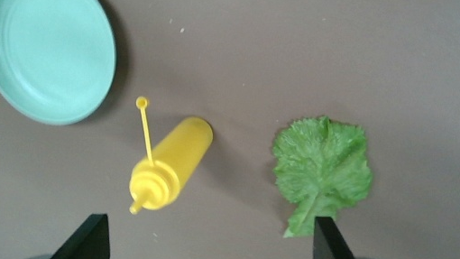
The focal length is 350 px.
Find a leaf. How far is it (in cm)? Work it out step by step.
Location: (322, 171)
Endpoints: (276, 181), (368, 167)
Span in the image = √((368 - 276)² + (181 - 167)²) = 93 px
Real span ≈ 11.0 cm
Distance from the camera = focal length × real span / span in the image = 350 × 11.0 / 93 = 41.4 cm
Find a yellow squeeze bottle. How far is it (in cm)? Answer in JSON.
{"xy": [160, 176], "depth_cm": 30.9}
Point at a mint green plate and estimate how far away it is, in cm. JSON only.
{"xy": [48, 45], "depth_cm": 46.8}
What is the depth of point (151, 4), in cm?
43.0
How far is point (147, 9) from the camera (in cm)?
43.3
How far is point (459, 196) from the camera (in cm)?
40.1
